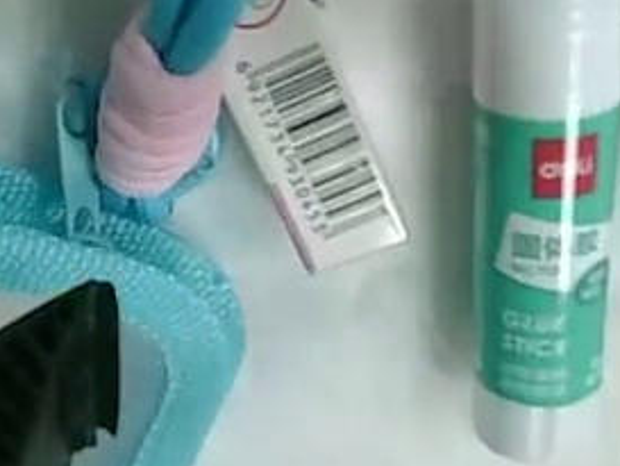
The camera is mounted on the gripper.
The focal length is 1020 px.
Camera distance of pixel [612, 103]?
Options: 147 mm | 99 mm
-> 147 mm
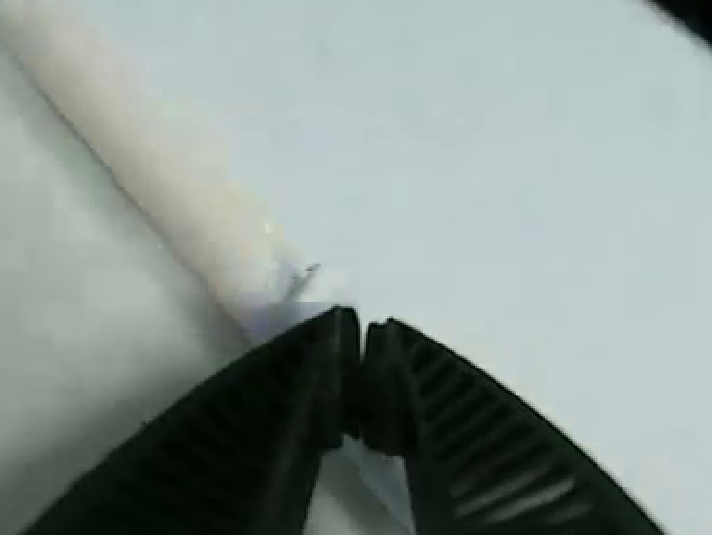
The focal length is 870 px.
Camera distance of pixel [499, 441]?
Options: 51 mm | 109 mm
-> 109 mm
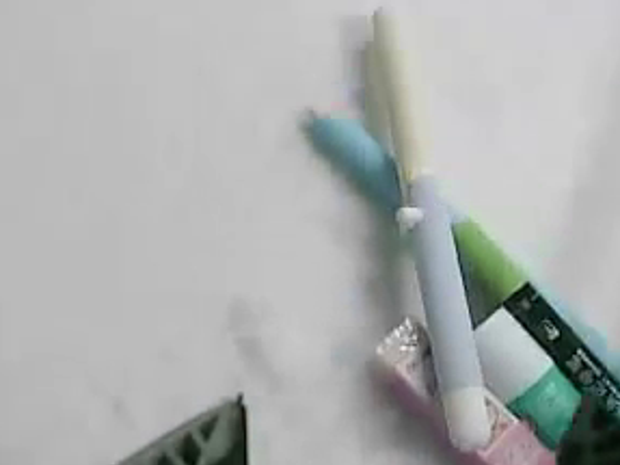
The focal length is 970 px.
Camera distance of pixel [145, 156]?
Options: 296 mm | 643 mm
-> 296 mm
